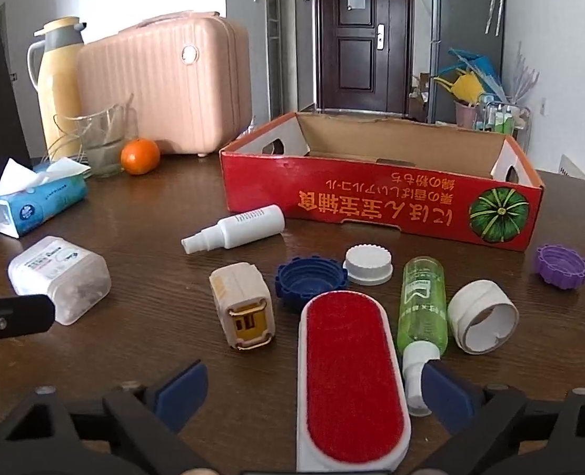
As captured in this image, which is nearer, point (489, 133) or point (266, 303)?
point (266, 303)

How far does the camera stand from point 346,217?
0.392 metres

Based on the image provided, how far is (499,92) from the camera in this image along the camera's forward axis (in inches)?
76.25

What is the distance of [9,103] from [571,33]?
1802 millimetres

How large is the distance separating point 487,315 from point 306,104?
4.667 meters

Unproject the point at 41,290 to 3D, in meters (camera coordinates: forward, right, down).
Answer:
(0.263, -0.200, 0.037)

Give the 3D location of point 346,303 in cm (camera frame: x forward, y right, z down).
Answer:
(24.4, 3.4, 4.2)

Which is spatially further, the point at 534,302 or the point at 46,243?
the point at 46,243

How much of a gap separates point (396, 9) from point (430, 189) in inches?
180.70

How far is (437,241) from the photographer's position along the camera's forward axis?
1.198 feet

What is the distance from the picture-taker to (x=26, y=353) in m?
0.249

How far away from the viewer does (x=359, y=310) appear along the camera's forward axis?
238mm

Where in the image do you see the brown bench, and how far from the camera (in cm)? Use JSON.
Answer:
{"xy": [147, 229], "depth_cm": 41.8}

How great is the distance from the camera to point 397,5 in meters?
3.907

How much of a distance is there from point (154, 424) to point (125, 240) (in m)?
0.364

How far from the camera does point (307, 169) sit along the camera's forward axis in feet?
1.241

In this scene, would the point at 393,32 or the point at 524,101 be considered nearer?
the point at 524,101

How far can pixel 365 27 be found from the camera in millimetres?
4162
